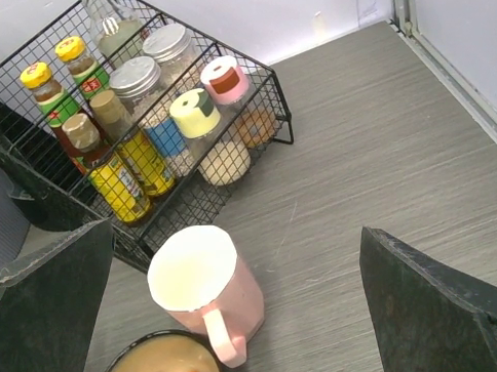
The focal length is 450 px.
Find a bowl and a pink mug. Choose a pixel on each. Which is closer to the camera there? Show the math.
Bowl: pixel (171, 353), depth ≈ 40.8 cm
Pink mug: pixel (205, 289), depth ≈ 35.8 cm
Depths: 35.8 < 40.8
Closer to the camera: pink mug
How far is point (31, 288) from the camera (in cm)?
9.5
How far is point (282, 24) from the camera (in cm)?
73.1
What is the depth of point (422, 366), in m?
0.099
